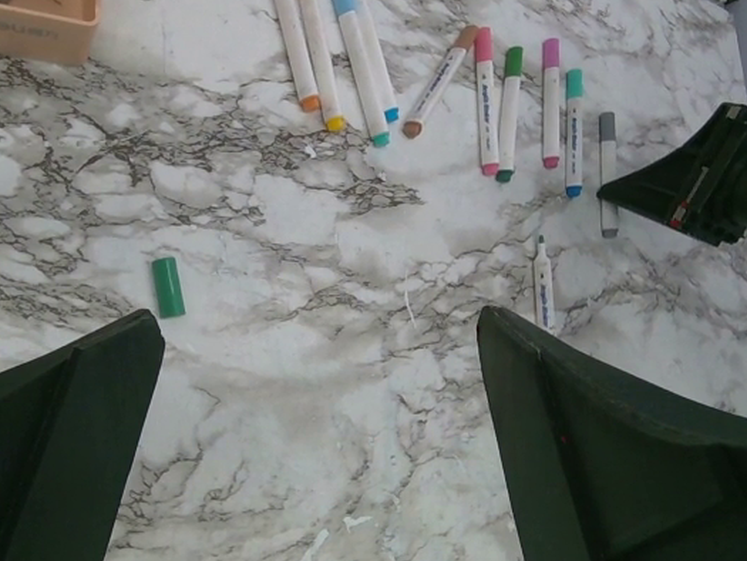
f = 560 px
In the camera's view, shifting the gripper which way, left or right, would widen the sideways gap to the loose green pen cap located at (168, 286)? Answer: right
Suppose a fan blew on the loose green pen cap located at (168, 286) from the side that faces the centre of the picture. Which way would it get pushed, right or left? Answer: left
